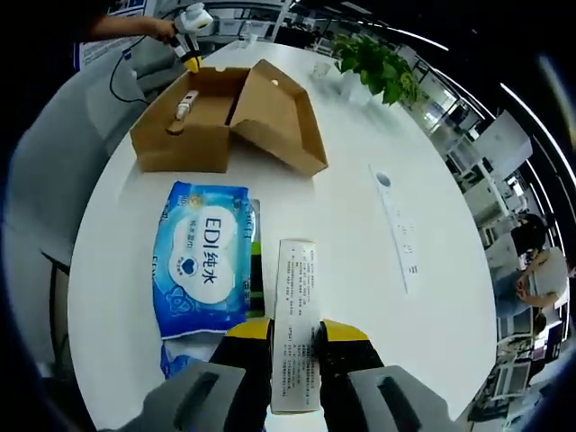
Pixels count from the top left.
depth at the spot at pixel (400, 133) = 0.615 m
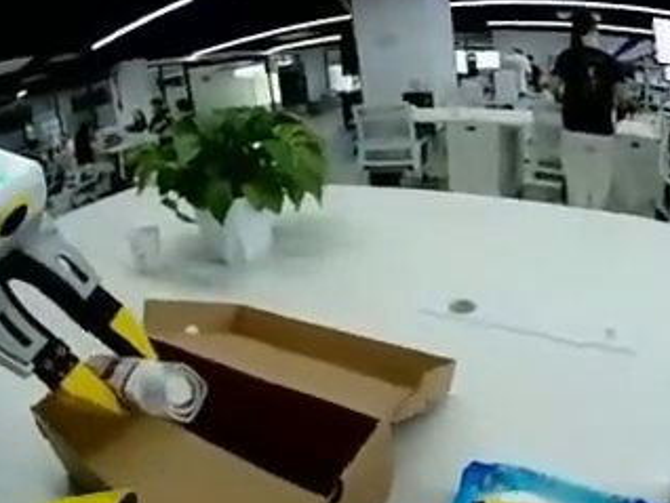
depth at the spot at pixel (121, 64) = 5.508 m
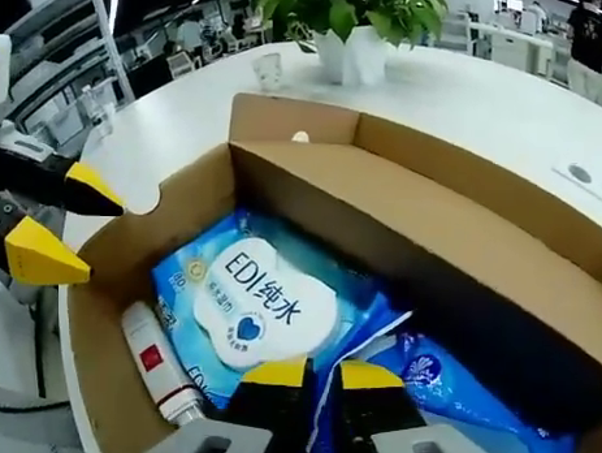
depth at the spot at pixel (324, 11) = 0.365 m
